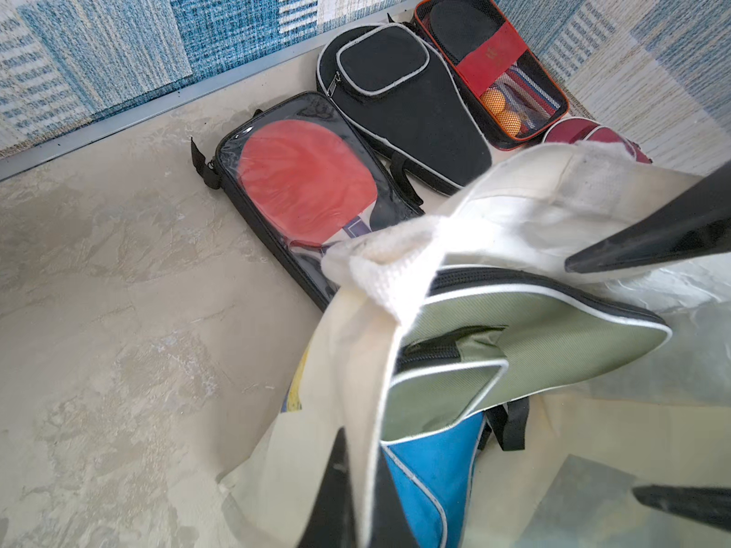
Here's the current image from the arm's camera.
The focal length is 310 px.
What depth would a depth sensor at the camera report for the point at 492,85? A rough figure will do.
19 in
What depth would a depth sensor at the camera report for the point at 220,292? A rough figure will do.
13 in
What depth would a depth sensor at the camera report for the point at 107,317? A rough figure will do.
12 in
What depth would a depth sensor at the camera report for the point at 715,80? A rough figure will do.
18 in
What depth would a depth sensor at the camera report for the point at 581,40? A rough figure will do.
21 in
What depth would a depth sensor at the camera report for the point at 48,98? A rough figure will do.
12 in
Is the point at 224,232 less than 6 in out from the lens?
nope
